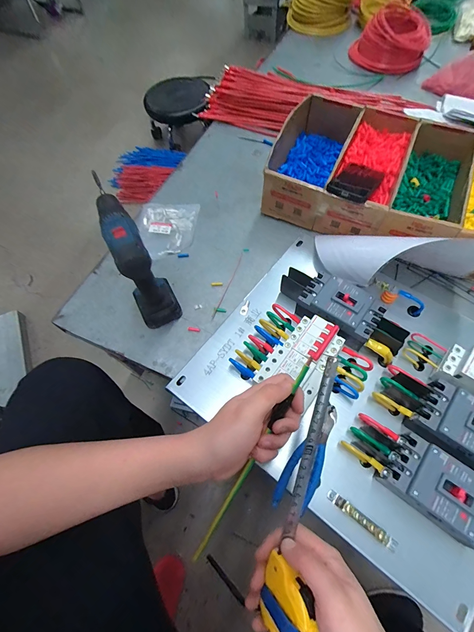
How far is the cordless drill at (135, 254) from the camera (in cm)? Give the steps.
Opposite edges: (91, 172), (168, 324)
True size ~ 28.7 cm
Size in pixels = sqrt((168 - 91)**2 + (324 - 172)**2) = 170 px
Focal length ~ 300 px
Depth = focal length * true size / size in pixels = 300 * 28.7 / 170 = 50.6 cm
